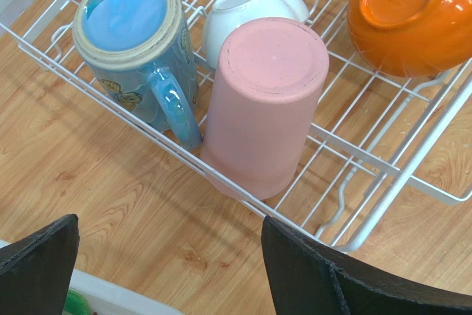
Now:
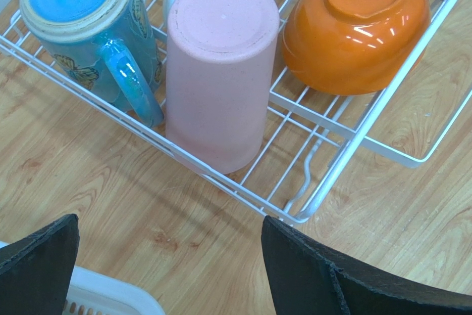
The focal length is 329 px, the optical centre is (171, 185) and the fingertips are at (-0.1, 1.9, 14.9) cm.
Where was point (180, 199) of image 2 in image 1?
[212, 219]
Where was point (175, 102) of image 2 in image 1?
[216, 131]
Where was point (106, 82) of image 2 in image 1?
[149, 106]
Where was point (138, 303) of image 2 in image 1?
out of view
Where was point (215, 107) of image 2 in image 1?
[260, 140]
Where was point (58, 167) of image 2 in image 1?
[91, 181]
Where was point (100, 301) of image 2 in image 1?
out of view
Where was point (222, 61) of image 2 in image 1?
[274, 102]
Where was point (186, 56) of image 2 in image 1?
[236, 94]
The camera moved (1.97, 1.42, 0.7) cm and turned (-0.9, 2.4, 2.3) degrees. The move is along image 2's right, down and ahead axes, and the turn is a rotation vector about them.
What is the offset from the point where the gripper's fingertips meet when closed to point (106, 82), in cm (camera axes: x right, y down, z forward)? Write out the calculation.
In image 1: (149, 106)
Lens distortion: small
Without the rotation = (149, 106) rotated by (0.9, -2.4, -2.3) degrees = (132, 101)
Disparity in x = 132 − 106 = 26 px
Pixels from centre = 132 − 171 = -39 px
Depth = (focal length × move right − pixels from centre × move ahead) ÷ disparity = (329 × 1.97 − (-39) × 0.7) ÷ 26 = (648.13 − (-27.3)) ÷ 26 = 675.43 ÷ 26 = 26.0 cm
Right of the camera = (x − centre x) × depth ÷ focal length = (106 − 171) × 26.0 ÷ 329 = -5.1 cm
Down from the camera = (y − centre y) × depth ÷ focal length = (82 − 185) × 26.0 ÷ 329 = -8.1 cm
Offset = (right, down, depth) − fingertips = (-5.1, -8.1, 26.0) − (-0.1, 1.9, 14.9) = (-5.0, -10.0, 11.1) cm
Between the fingers? no
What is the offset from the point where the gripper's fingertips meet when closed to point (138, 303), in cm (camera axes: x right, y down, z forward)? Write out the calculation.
In image 1: out of view, so can't triangulate
Estimated depth ≈ 22.2 cm
Right of the camera = (x − centre x) × depth ÷ focal length = (138 − 171) × 22.2 ÷ 329 = -2.2 cm
Down from the camera = (y − centre y) × depth ÷ focal length = (303 − 185) × 22.2 ÷ 329 = 8.0 cm
Offset = (right, down, depth) − fingertips = (-2.2, 8.0, 22.2) − (-0.1, 1.9, 14.9) = (-2.1, 6.1, 7.3) cm
Between the fingers? no
